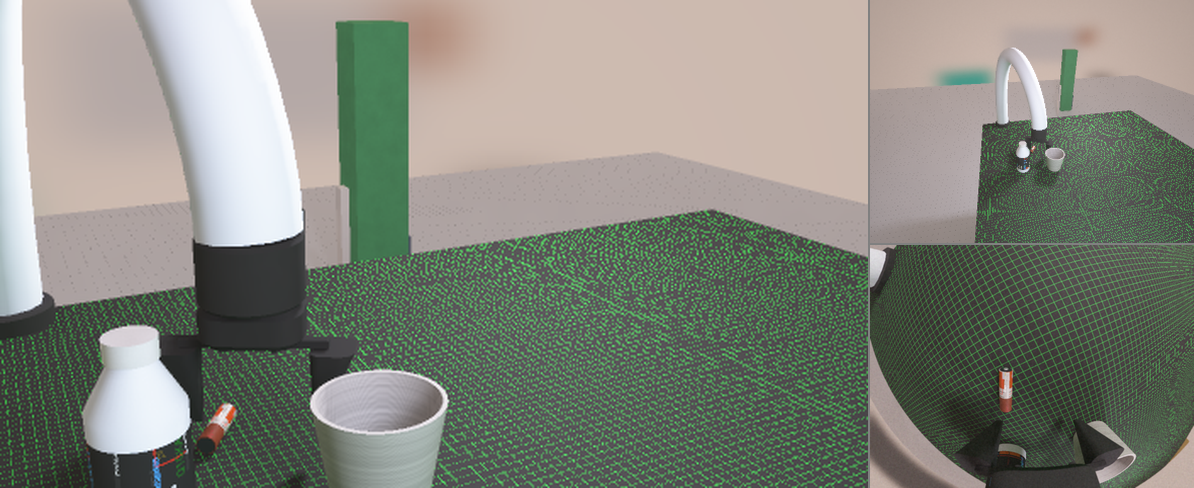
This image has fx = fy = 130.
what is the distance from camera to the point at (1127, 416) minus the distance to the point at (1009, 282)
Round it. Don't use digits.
six centimetres
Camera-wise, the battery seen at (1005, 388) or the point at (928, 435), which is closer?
the battery seen at (1005, 388)
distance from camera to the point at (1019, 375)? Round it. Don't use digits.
fourteen centimetres
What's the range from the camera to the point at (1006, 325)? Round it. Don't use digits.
twelve centimetres
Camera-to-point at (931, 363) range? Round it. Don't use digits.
thirteen centimetres
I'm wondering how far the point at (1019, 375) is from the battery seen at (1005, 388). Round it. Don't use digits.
two centimetres
